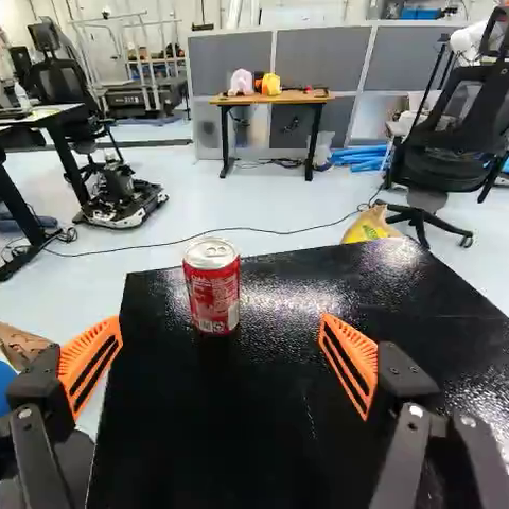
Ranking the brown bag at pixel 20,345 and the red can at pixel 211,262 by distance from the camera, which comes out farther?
From the camera's viewpoint, the farther of the brown bag at pixel 20,345 and the red can at pixel 211,262 is the brown bag.

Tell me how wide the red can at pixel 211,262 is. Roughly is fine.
The physical width of the red can at pixel 211,262 comes out to 2 in.

